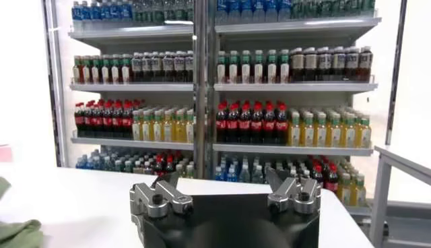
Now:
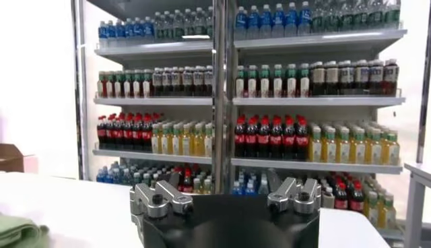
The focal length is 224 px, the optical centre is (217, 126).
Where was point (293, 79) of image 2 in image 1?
[274, 65]
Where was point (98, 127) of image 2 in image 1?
[76, 114]
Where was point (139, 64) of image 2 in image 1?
[117, 48]
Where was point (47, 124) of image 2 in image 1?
[20, 112]
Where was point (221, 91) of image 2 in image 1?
[202, 77]
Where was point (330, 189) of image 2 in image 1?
[308, 172]
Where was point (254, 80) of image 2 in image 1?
[235, 66]
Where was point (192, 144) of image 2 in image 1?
[174, 130]
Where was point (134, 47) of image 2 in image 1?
[111, 30]
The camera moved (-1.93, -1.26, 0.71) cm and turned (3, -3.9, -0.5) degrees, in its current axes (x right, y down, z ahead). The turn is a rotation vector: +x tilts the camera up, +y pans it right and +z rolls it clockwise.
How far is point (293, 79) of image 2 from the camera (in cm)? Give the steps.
In image 1: (274, 65)
Lens distortion: small
With the camera's turn undone = (274, 65) rotated by (-3, 3.9, 0.5) degrees = (290, 77)
Shift in x = 290 - 293 = -3 px, too small to triangulate
Depth ~ 124.7 cm
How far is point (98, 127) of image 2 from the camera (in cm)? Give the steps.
In image 1: (76, 114)
Lens distortion: small
With the camera's turn undone = (76, 114) rotated by (-3, 3.9, 0.5) degrees = (97, 125)
Shift in y = 125 - 127 = -2 px, too small to triangulate
Depth ~ 154.9 cm
